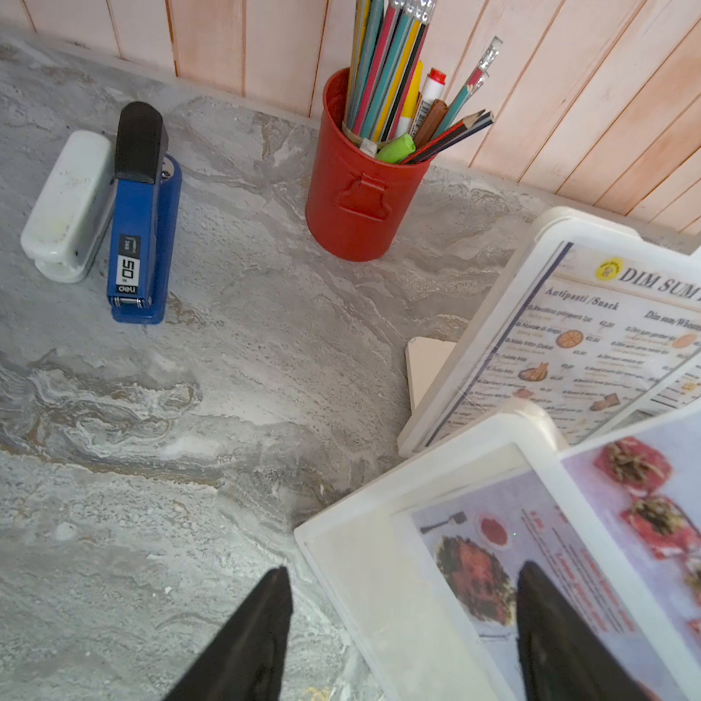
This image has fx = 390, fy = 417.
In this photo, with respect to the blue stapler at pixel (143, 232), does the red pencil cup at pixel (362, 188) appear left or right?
Right.
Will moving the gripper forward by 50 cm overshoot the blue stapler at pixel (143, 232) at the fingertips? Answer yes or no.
Yes.
